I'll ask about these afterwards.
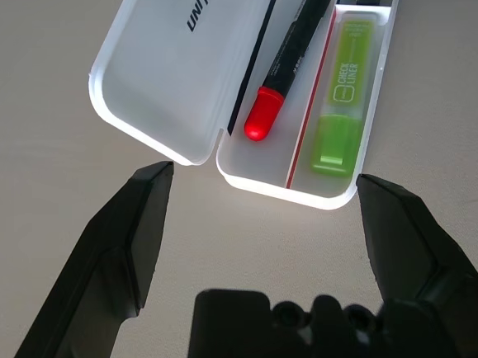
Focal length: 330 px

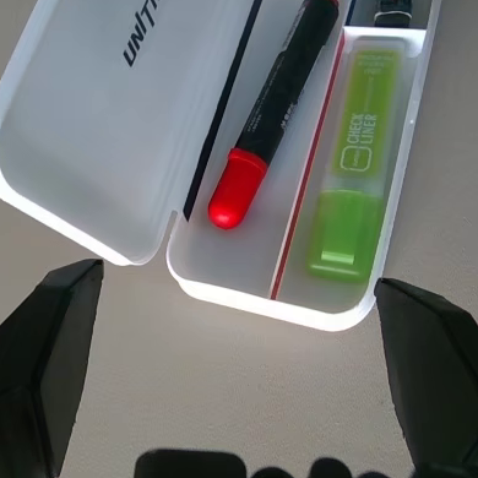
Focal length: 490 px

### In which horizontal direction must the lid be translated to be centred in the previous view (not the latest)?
Right

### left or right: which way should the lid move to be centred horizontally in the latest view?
Right

